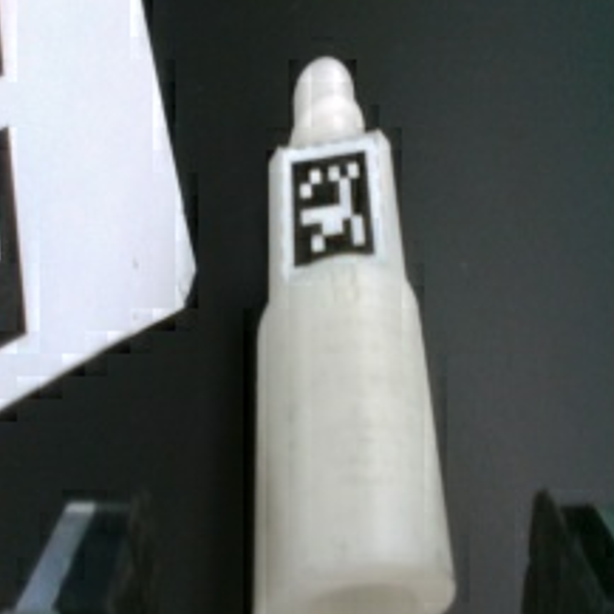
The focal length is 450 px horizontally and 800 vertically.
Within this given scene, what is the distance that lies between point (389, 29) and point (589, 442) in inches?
4.18

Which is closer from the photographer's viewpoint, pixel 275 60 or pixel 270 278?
pixel 270 278

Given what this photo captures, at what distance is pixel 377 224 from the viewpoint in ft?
0.342

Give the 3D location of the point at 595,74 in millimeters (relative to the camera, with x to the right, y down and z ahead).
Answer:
(113, -51, 173)

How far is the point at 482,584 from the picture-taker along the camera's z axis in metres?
0.120

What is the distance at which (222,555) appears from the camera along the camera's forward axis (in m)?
0.119

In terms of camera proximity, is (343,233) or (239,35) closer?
(343,233)

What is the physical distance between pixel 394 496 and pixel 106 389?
3.44 inches

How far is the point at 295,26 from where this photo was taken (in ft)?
0.557

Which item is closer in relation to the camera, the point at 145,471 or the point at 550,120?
the point at 145,471

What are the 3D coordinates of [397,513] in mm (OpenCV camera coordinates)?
(16, 21, 80)

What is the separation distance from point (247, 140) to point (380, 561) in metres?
0.102

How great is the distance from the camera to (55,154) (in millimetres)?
148

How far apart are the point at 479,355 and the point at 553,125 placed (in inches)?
2.56

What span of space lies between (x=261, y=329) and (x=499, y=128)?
0.107 meters

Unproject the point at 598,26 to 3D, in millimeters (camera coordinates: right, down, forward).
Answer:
(119, -64, 180)

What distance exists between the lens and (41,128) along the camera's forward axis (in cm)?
15.0

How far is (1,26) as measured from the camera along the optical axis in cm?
15.9

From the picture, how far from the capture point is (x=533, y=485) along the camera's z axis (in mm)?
128

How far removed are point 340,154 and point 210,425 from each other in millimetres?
56

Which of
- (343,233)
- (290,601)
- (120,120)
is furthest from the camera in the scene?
(120,120)

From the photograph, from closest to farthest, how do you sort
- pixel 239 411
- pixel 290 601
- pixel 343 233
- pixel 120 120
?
pixel 290 601 → pixel 343 233 → pixel 239 411 → pixel 120 120

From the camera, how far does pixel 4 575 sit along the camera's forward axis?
114 millimetres
